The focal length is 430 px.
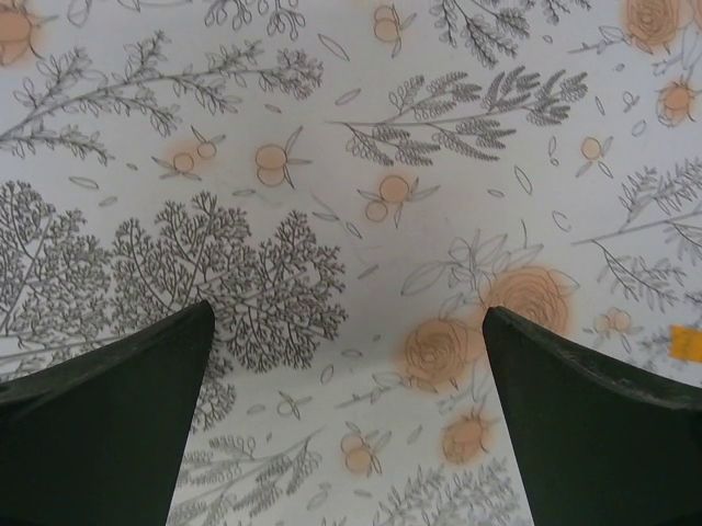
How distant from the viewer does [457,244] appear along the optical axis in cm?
17.3

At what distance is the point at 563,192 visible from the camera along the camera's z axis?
0.182 metres

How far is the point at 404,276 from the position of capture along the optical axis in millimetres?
169

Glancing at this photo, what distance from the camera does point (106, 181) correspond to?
14.7cm

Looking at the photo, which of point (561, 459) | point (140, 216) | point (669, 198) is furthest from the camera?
point (669, 198)

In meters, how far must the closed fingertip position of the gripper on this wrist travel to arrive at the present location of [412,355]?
0.039

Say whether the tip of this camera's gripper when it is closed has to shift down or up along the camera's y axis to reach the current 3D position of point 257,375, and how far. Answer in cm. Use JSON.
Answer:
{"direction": "down", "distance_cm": 2.3}

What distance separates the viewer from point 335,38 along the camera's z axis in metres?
0.159

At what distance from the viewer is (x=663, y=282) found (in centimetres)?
19.4

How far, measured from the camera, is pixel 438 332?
0.569ft

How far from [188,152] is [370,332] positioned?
9.4cm

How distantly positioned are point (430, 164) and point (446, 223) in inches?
0.94

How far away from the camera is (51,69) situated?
5.57 inches

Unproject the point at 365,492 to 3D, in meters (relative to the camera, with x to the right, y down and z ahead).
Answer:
(0.005, 0.092, 0.171)

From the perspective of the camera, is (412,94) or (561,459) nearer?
(561,459)

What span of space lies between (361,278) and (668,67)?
16.6 cm

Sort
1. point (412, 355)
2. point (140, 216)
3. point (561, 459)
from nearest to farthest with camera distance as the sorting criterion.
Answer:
point (561, 459), point (140, 216), point (412, 355)

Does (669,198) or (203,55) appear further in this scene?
(669,198)

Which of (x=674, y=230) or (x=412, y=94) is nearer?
(x=412, y=94)

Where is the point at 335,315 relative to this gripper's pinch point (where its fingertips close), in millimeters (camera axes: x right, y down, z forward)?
(-5, 1, 15)

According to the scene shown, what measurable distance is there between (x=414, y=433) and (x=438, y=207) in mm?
91

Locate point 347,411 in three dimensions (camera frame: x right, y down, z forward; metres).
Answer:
(-0.002, 0.059, 0.168)

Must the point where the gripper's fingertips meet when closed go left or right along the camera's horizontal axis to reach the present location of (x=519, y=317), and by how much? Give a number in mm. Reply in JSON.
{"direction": "right", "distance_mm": 53}

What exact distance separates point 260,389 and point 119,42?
131 millimetres

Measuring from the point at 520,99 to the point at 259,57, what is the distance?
10.5cm

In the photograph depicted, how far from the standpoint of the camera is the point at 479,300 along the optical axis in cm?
17.7

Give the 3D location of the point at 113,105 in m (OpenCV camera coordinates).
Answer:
(-0.082, -0.053, 0.146)
